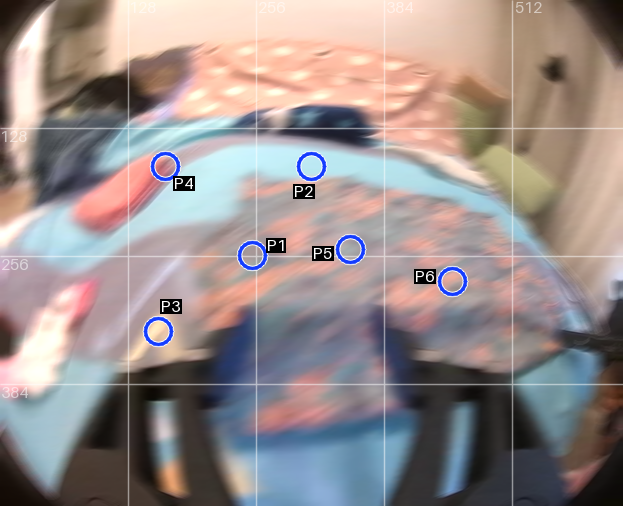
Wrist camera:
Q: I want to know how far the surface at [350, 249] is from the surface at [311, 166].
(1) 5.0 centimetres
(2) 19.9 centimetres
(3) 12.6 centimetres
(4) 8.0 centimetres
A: 2
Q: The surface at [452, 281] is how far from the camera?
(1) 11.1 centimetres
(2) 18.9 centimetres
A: 2
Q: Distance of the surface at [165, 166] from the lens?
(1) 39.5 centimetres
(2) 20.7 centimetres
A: 1
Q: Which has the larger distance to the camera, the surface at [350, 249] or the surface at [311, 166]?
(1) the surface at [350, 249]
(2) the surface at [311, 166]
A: 2
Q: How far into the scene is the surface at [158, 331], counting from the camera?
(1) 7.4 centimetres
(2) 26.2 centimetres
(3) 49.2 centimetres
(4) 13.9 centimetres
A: 4
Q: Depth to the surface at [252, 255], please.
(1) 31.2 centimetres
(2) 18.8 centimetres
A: 2
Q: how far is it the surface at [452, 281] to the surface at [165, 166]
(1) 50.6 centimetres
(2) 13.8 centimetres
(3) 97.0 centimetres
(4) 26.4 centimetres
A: 1
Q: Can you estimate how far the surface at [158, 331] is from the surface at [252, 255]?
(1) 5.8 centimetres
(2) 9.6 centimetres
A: 2
